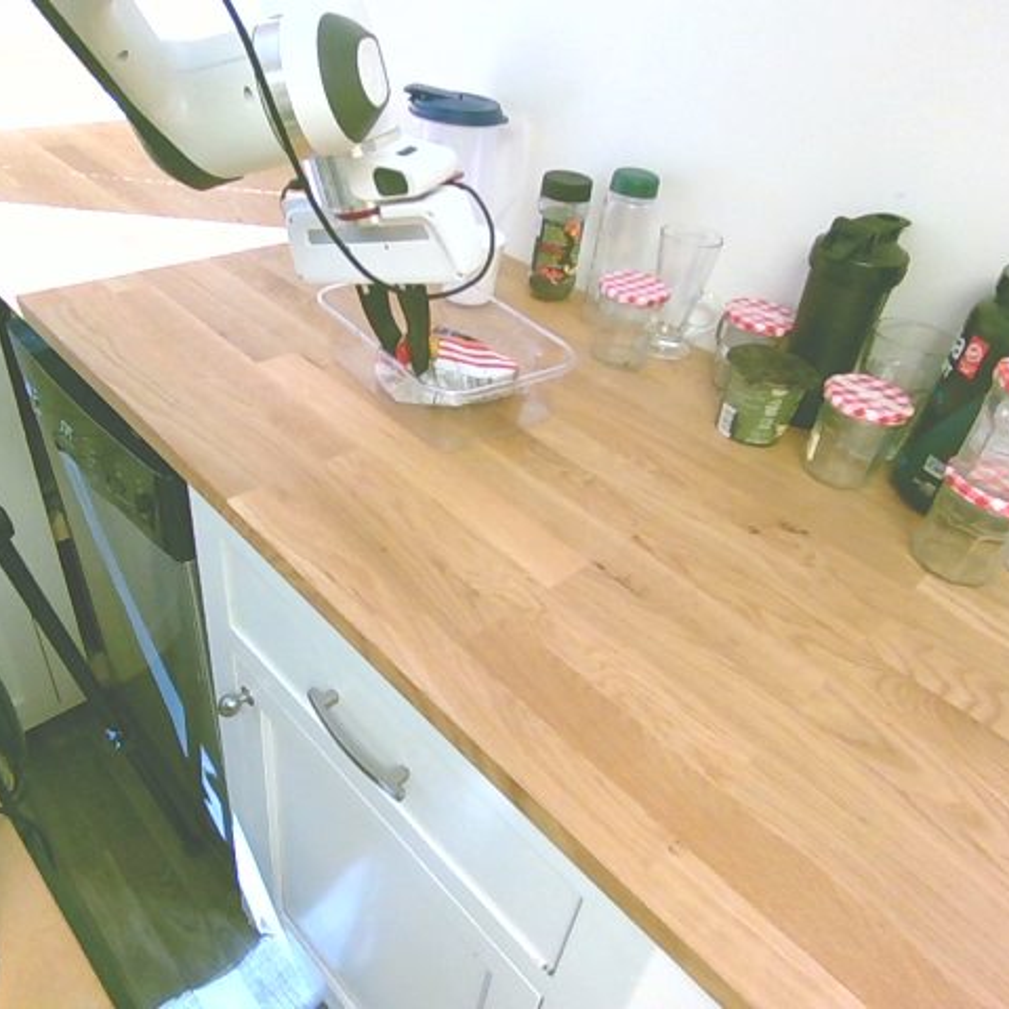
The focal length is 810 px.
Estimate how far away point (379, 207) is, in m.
0.70
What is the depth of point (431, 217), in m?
0.67
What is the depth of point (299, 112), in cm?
56.0
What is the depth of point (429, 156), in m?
0.67
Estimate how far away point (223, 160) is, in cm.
59.3
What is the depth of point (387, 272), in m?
0.74
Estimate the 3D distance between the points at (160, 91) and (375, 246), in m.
0.22
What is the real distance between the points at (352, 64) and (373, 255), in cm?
19.4
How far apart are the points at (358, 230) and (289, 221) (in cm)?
8.0
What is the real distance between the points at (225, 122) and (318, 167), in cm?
11.6
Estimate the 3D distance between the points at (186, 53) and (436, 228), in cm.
22.0
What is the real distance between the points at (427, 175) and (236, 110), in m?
0.16
